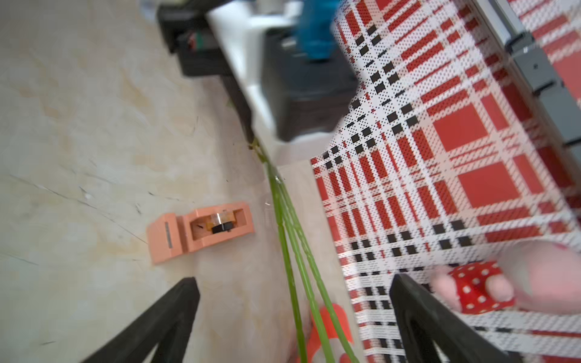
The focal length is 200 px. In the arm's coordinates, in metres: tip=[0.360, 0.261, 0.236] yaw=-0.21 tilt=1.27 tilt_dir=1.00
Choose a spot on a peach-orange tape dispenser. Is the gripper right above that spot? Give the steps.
Peach-orange tape dispenser: pixel (178, 235)
Spot straight below the gripper: (134, 318)
Gap right in the picture ≈ -0.005 m, after correcting for the viewing angle (in raw pixels, the point is right of the landing spot)
Gap up in the picture ≈ 0.067 m
Picture right, in the arm's axes = (cos(yaw), sin(yaw)) = (cos(-0.21), sin(-0.21)) = (0.978, -0.208)
Picture up, in the arm's axes = (-sin(yaw), cos(yaw)) = (0.208, 0.978)
Move = gap right · picture right + gap up · picture up = -0.005 · (0.978, -0.208) + 0.067 · (0.208, 0.978) = (0.009, 0.067) m
Target = tip + move = (0.360, 0.261) + (0.009, 0.067) = (0.369, 0.328) m
Distance to move = √(0.009² + 0.067²) = 0.068 m
Lined up (within 0.02 m)? 0.068 ≥ 0.02, so no
